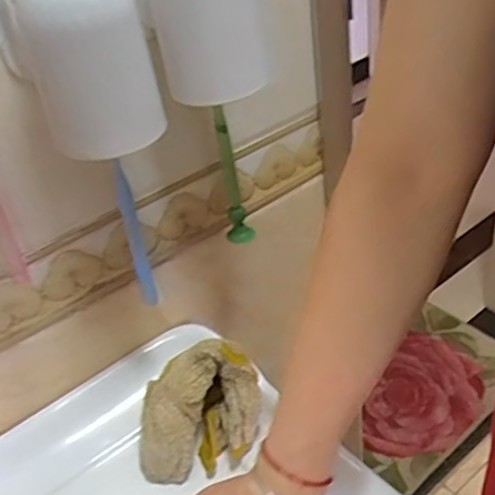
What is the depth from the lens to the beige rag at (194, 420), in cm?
52.4
